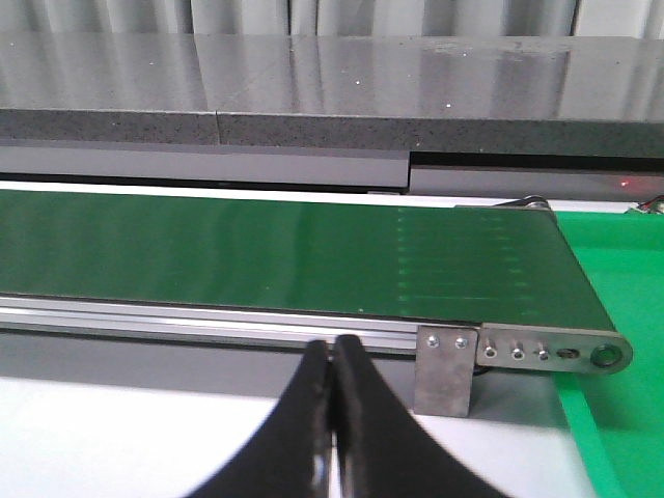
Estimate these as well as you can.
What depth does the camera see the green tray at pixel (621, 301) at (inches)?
16 in.
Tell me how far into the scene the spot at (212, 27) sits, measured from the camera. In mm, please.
1153 mm.
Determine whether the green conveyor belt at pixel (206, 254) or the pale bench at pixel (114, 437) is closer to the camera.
The pale bench.
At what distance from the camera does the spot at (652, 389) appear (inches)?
13 in.
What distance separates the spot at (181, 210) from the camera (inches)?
16 in.
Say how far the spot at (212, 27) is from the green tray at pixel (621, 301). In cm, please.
103 cm.
